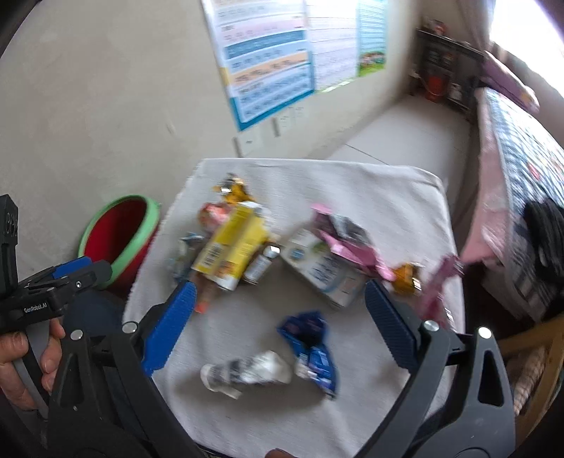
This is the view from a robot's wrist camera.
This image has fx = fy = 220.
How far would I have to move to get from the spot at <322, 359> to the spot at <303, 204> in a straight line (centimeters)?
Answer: 25
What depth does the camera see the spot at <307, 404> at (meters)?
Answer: 0.19
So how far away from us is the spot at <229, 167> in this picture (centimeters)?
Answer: 46
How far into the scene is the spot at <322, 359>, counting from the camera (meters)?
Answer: 0.21
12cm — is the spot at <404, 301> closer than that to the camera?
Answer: nope
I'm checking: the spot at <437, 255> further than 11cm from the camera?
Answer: yep
